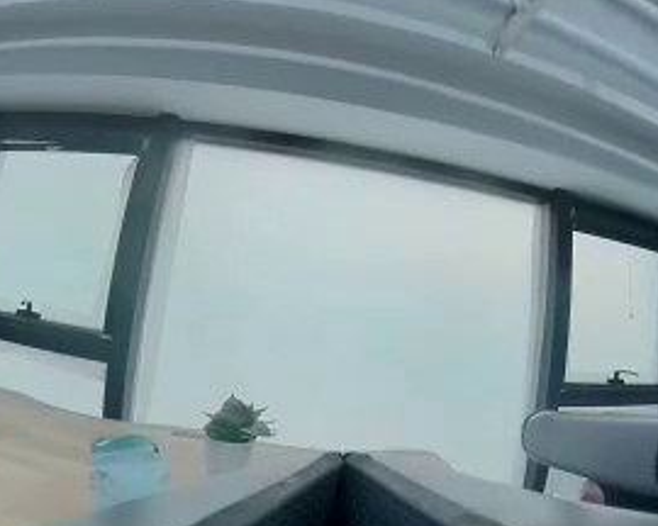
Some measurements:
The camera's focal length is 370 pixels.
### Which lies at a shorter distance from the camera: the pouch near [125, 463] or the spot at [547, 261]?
pouch near [125, 463]

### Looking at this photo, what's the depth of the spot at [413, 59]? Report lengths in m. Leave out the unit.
1.178

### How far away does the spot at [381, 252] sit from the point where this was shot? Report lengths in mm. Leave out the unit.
1410

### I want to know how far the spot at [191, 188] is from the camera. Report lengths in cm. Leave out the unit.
137.1

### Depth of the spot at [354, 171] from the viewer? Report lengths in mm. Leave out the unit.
1449

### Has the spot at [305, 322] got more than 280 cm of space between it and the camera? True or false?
False

